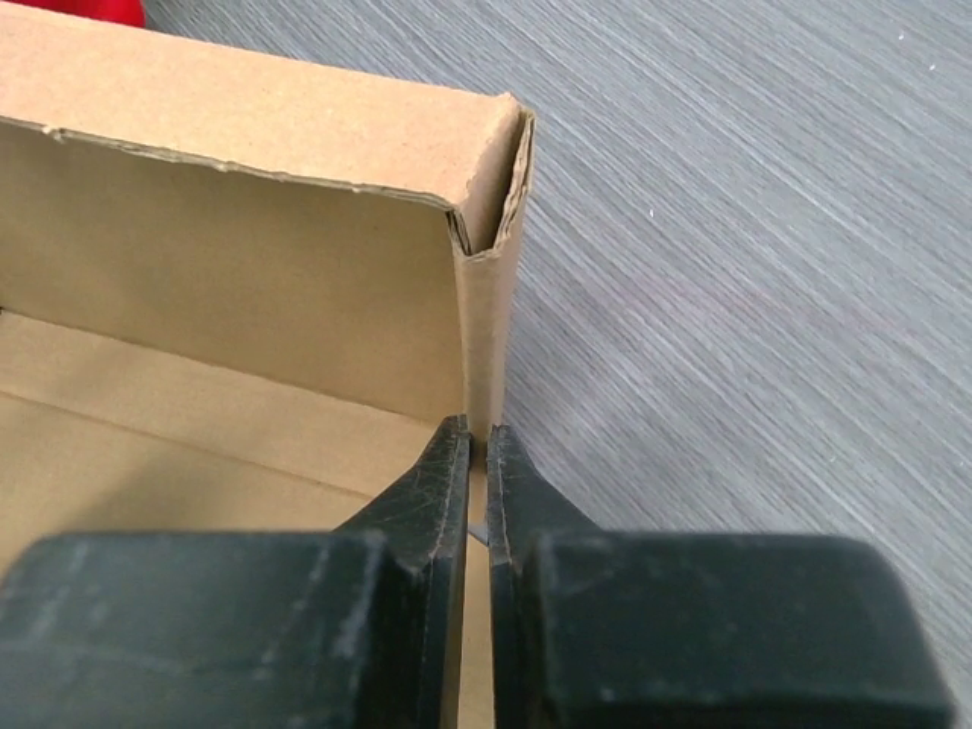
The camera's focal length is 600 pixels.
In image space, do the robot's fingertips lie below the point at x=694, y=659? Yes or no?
No.

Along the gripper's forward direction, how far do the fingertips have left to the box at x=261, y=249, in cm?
Estimated 2.8 centimetres.

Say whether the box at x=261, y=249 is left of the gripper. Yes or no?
yes

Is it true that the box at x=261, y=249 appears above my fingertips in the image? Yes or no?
Yes.

